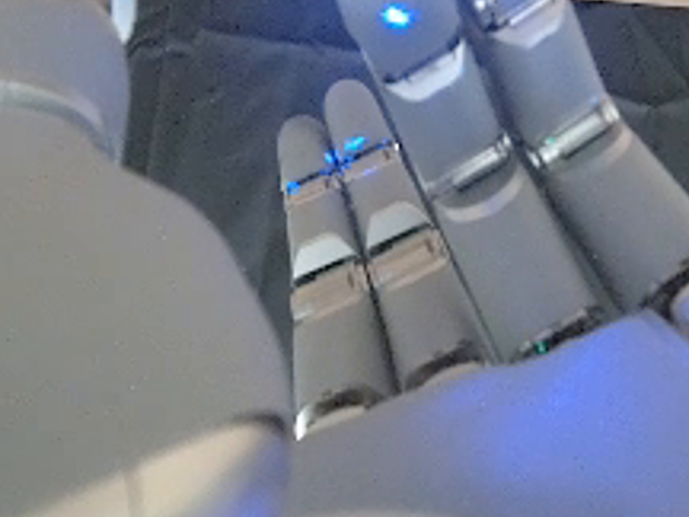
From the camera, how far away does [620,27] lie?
0.53m

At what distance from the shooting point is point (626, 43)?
527 mm

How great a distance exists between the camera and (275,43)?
56.8cm

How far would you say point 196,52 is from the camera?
579mm

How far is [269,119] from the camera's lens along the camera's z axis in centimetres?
57.2

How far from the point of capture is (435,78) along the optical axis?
0.386 feet

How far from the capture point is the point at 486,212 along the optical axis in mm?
118
